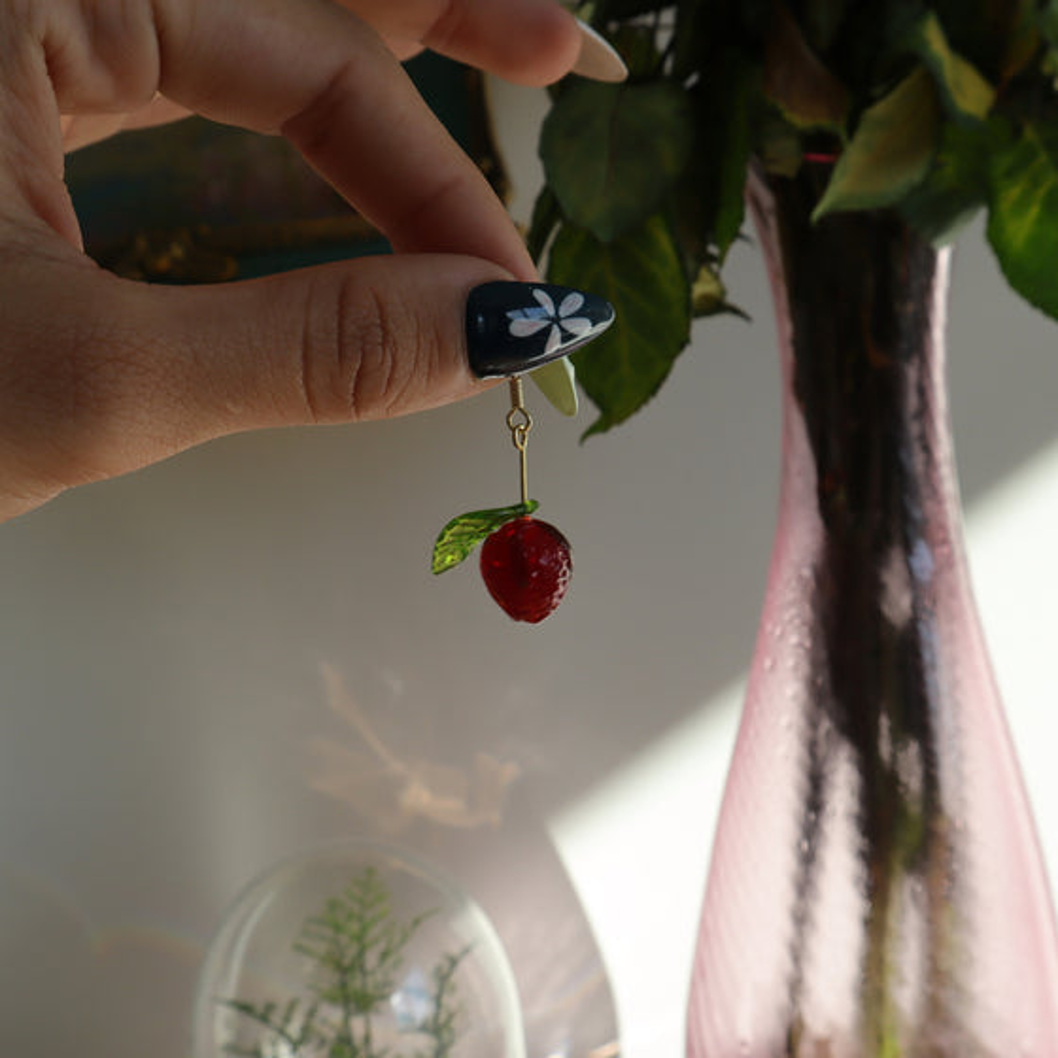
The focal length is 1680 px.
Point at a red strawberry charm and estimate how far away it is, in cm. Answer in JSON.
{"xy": [511, 558], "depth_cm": 23.1}
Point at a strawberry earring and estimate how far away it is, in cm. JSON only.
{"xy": [509, 354], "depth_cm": 21.5}
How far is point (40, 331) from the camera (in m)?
0.20
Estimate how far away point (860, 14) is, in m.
0.24
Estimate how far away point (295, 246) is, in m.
0.34
